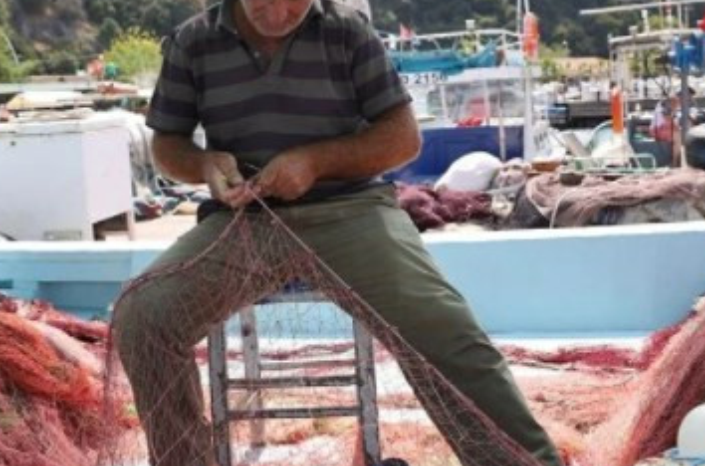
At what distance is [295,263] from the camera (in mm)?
2710

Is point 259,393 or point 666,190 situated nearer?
point 259,393

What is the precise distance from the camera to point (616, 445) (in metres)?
2.86

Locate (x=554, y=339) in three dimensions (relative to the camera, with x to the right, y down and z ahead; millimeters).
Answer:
(856, 451, 4710)

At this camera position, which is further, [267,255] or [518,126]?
[518,126]

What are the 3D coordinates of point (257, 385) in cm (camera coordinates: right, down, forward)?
(-26, 41, 297)

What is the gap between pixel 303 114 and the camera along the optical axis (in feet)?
9.72

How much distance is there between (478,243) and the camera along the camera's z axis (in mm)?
5019

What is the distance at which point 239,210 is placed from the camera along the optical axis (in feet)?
8.98

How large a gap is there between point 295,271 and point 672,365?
1.02 m

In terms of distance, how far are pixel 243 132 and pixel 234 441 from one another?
0.95 meters

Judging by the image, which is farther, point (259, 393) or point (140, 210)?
point (140, 210)

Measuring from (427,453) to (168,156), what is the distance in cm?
109

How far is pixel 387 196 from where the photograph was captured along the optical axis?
3.03 m

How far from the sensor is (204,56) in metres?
3.03

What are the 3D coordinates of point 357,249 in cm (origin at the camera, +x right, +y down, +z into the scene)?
(1, 4, 276)

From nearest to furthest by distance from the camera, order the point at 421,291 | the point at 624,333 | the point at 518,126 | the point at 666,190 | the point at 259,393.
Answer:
the point at 421,291 < the point at 259,393 < the point at 624,333 < the point at 666,190 < the point at 518,126

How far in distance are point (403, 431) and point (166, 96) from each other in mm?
1199

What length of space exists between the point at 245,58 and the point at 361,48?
319mm

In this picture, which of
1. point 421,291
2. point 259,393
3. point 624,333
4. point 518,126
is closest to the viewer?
point 421,291

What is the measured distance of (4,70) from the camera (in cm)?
7650

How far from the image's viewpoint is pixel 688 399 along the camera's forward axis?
8.80ft

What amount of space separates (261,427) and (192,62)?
1.15 m
